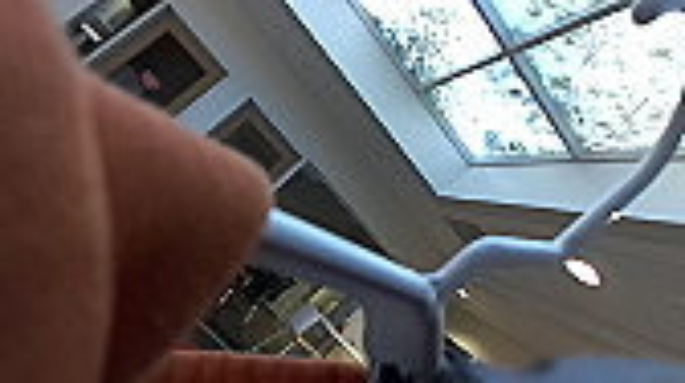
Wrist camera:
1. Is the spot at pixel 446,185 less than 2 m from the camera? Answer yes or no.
No
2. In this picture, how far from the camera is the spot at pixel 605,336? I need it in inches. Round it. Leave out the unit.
104
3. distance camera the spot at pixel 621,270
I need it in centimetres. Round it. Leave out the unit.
219
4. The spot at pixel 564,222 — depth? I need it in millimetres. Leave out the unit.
2260
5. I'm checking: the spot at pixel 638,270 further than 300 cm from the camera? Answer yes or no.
No
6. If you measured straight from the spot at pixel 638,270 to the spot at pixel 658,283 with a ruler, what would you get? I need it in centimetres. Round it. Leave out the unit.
10
